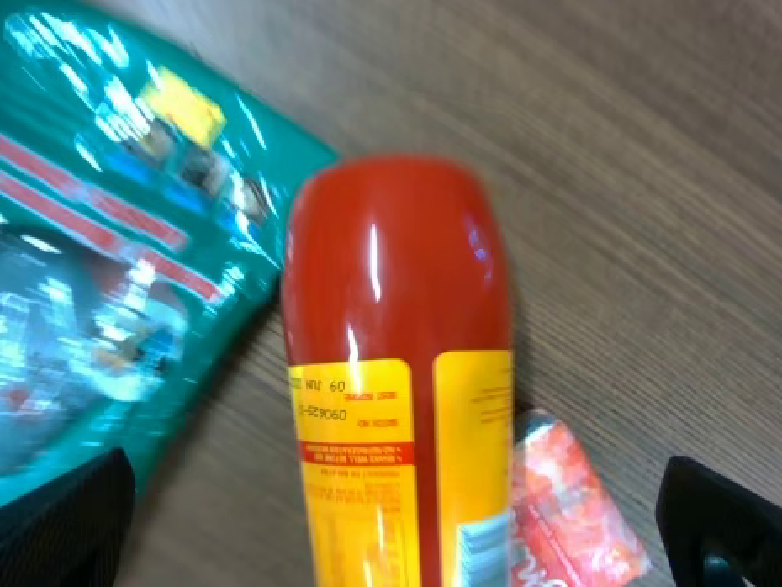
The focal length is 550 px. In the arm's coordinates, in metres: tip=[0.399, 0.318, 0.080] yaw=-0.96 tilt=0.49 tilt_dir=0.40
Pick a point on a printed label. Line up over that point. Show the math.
Printed label: at (350, 394)
Spot straight below the gripper: (381, 447)
Error right in the picture ≈ -0.006 m
Error up in the picture ≈ 0.012 m
Picture right, in the arm's axes = (cos(yaw), sin(yaw)) = (cos(-0.96), sin(-0.96)) = (0.574, -0.819)
Picture up, in the arm's axes = (-sin(yaw), cos(yaw)) = (0.819, 0.574)
Move = error right × picture right + error up × picture up = -0.006 × (0.574, -0.819) + 0.012 × (0.819, 0.574) = (0.006, 0.012) m
New position = tip + move = (0.399, 0.318) + (0.006, 0.012) = (0.405, 0.330) m
Distance to move = √(0.006² + 0.012²) = 0.013 m
Lined up to begin with (within 0.02 m)? 0.013 < 0.02, so yes
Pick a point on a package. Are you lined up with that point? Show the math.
Package: at (84, 175)
Spot straight below the gripper: (381, 447)
Error right in the picture ≈ -0.086 m
Error up in the picture ≈ 0.070 m
Picture right, in the arm's axes = (cos(yaw), sin(yaw)) = (cos(-0.96), sin(-0.96)) = (0.574, -0.819)
Picture up, in the arm's axes = (-sin(yaw), cos(yaw)) = (0.819, 0.574)
Move = error right × picture right + error up × picture up = -0.086 × (0.574, -0.819) + 0.070 × (0.819, 0.574) = (0.008, 0.111) m
New position = tip + move = (0.399, 0.318) + (0.008, 0.111) = (0.407, 0.429) m
Distance to move = √(0.008² + 0.111²) = 0.111 m
Lined up (within 0.02 m)? 0.111 ≥ 0.02, so no
